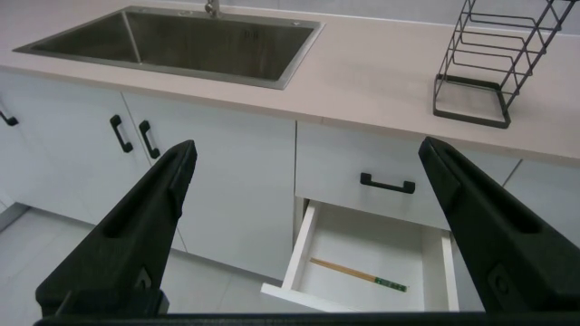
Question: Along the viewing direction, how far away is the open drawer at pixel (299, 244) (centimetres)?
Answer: I'd estimate 64.6 cm.

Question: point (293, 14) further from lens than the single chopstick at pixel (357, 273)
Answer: yes

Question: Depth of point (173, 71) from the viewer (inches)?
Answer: 25.1 in from the camera.

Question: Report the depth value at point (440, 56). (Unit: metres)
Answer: Its depth is about 0.716 m.

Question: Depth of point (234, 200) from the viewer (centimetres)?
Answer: 76.1 cm from the camera.

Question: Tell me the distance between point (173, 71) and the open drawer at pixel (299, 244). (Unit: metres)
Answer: It's about 0.461 m.

